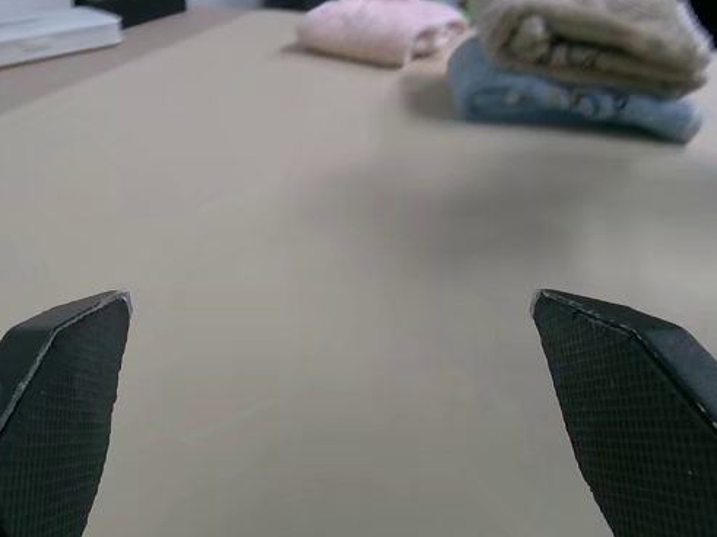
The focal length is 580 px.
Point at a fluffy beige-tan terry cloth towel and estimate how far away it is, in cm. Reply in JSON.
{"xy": [637, 40], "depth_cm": 36.5}
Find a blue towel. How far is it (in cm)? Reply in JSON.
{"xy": [491, 94], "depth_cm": 40.6}
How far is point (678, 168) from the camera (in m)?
0.352
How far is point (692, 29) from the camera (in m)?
0.365
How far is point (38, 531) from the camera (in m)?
0.065
